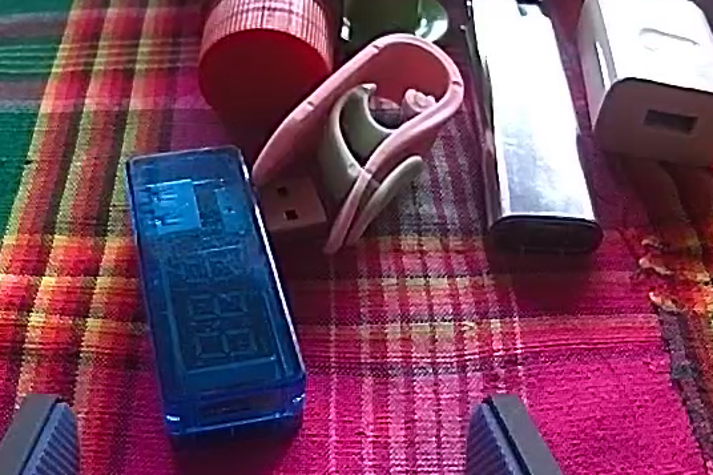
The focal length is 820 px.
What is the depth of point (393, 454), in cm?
12.4
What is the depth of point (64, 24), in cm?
20.4
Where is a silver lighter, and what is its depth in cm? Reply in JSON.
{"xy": [527, 116], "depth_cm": 16.4}
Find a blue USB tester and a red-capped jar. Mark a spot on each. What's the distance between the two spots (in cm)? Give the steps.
Blue USB tester: pixel (214, 289), depth ≈ 12.8 cm
Red-capped jar: pixel (268, 23), depth ≈ 15.6 cm
Gap across the image ≈ 4.9 cm
Depth gap = 15.6 - 12.8 = 2.8 cm
Distance = √(gap across the image² + depth gap²) = √(4.9² + 2.8²) = 5.6 cm
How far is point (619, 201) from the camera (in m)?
0.160
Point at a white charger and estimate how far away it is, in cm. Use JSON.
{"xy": [660, 76], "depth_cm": 15.6}
